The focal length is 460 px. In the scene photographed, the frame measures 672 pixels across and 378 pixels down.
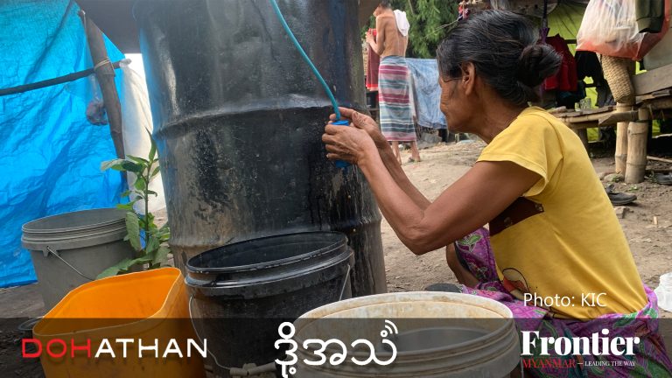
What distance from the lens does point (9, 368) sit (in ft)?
7.63

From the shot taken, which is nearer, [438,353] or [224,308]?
[438,353]

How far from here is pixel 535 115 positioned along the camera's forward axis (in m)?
1.33

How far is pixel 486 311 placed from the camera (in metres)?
1.10

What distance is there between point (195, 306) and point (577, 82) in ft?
24.5

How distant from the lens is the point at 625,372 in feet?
4.25

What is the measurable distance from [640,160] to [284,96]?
14.9 ft

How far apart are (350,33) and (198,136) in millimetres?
824

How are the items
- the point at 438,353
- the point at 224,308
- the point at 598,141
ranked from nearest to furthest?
1. the point at 438,353
2. the point at 224,308
3. the point at 598,141

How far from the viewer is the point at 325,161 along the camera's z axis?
6.06 ft

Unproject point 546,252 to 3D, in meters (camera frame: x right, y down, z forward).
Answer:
(0.64, 0.19, 1.40)

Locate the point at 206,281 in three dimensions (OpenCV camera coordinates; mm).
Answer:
(-359, 257, 1282)

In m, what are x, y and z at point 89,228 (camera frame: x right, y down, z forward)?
(-1.40, 0.23, 2.63)

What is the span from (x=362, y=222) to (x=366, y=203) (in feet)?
0.36

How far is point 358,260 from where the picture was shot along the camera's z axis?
76.9 inches

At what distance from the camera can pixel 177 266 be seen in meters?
2.12

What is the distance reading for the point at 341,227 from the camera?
6.14 ft

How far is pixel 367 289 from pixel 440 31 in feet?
32.6

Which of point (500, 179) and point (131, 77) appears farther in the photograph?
point (131, 77)

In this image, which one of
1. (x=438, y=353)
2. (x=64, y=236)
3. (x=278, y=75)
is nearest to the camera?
(x=438, y=353)

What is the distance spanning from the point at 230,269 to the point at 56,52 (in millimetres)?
3477

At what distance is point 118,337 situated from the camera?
144cm

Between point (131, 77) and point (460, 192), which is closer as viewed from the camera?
point (460, 192)
